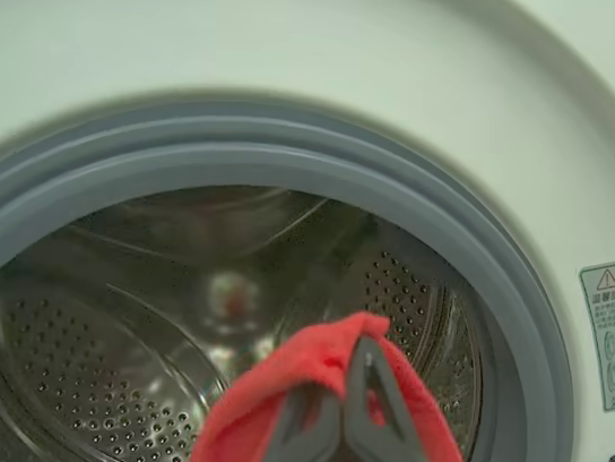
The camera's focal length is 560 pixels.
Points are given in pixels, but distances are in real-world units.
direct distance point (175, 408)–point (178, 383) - 26mm
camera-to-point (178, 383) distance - 534mm
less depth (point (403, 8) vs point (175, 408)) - point (403, 8)
